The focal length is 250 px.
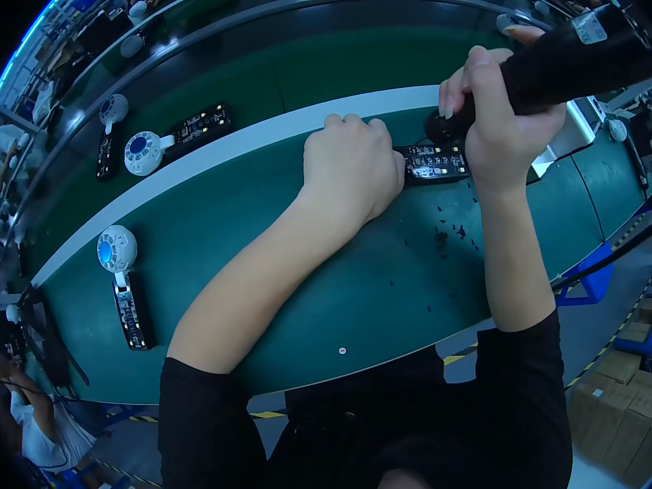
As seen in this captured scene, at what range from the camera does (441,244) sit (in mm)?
277

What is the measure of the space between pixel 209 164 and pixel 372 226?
222 millimetres

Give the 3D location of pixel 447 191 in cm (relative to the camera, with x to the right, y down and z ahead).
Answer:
(15.0, -6.7, 28.0)

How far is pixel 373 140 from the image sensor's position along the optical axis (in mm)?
201

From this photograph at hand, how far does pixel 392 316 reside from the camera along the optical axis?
27.6 cm

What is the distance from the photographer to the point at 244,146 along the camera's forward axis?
293 mm

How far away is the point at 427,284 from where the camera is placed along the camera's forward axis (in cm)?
27.7

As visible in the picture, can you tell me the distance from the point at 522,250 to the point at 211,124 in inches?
14.98

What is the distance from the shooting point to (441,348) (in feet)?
3.009

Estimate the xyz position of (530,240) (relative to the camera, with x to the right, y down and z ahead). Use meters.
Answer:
(0.176, -0.005, 0.164)

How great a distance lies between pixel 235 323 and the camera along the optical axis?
0.202 metres

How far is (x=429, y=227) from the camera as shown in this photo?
27.9 centimetres

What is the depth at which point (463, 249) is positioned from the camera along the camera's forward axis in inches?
10.84

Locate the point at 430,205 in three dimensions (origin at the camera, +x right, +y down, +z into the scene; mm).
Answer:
(124, -47, 280)
